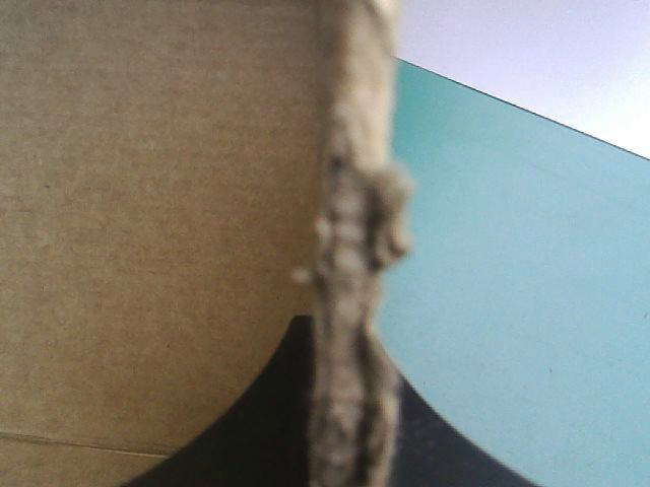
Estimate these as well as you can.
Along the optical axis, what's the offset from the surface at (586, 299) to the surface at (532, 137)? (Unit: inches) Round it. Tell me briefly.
About 3 in further away.
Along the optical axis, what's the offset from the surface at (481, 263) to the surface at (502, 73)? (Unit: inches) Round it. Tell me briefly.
About 3 in further away.
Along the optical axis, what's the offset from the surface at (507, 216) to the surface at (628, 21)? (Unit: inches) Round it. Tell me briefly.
About 4 in further away.
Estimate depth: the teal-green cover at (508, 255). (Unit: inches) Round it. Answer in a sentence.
I'd say 17 in.
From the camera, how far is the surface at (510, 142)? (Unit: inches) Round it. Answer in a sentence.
It's 19 in away.
